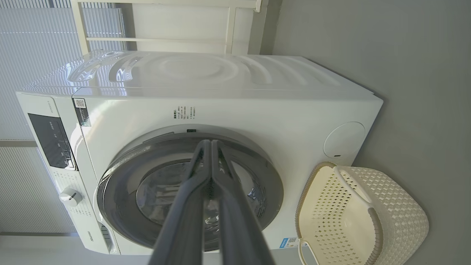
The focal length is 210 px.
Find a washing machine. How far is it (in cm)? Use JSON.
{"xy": [123, 111], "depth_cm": 41.8}
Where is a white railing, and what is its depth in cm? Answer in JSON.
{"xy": [230, 2], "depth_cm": 100.9}
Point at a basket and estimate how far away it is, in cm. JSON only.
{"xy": [361, 219], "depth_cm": 53.9}
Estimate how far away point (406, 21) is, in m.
0.416
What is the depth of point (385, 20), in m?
0.469
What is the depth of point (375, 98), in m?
0.446
